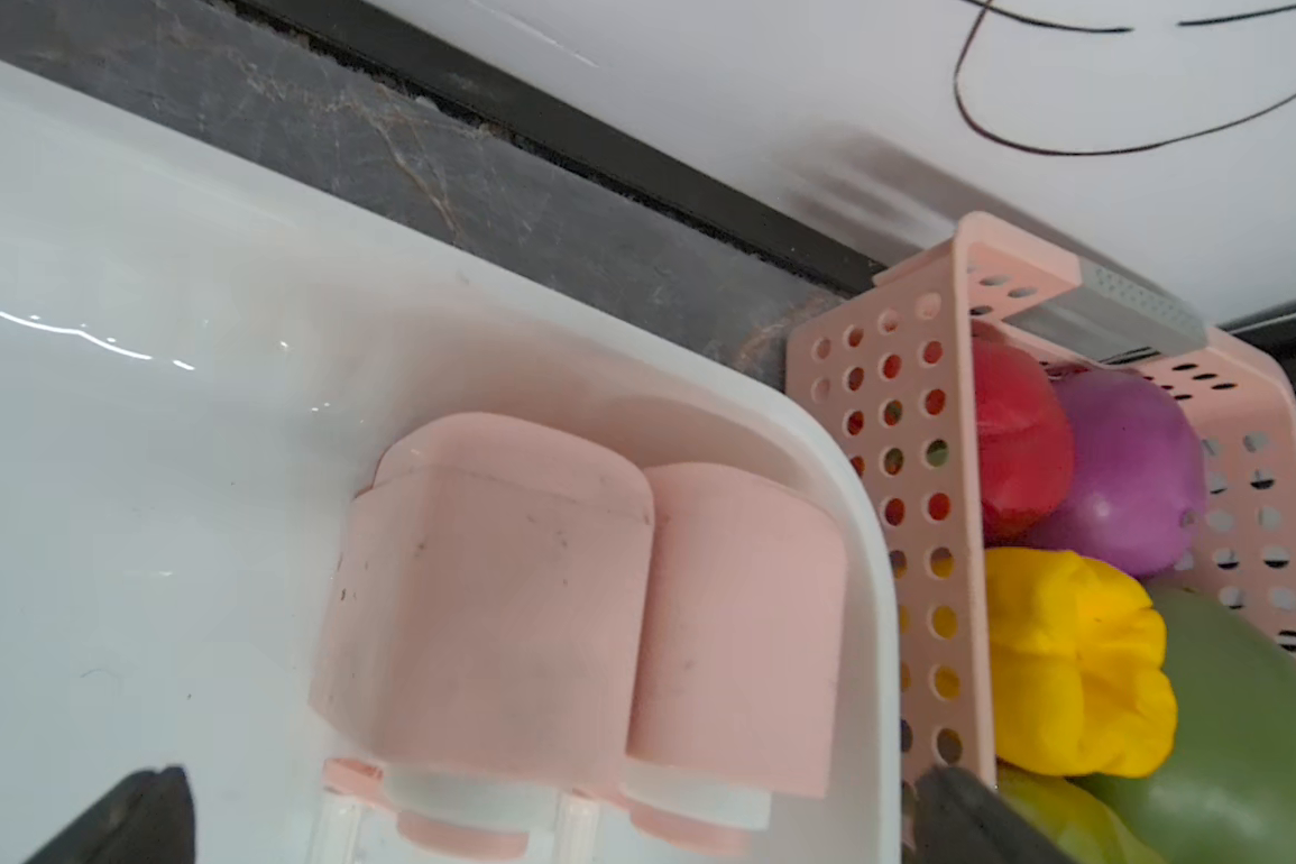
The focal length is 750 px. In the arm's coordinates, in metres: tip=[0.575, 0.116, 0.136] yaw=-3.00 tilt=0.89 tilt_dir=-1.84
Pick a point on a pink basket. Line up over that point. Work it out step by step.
Pink basket: pixel (929, 523)
Where the gripper would land: (444, 762)
Error right in the picture ≈ 0.147 m
Error up in the picture ≈ 0.052 m
Picture right, in the arm's axes = (cos(yaw), sin(yaw)) = (cos(-3.00), sin(-3.00)) = (-0.990, -0.141)
Picture up, in the arm's axes = (-sin(yaw), cos(yaw)) = (0.141, -0.990)
Move = error right · picture right + error up · picture up = 0.147 · (-0.990, -0.141) + 0.052 · (0.141, -0.990) = (-0.138, -0.072) m
Goal = tip + move = (0.575, 0.116) + (-0.138, -0.072) = (0.437, 0.044) m
Distance to move = √((-0.138)² + (-0.072)²) = 0.156 m
Lined up already (within 0.02 m)? 0.156 ≥ 0.02, so no
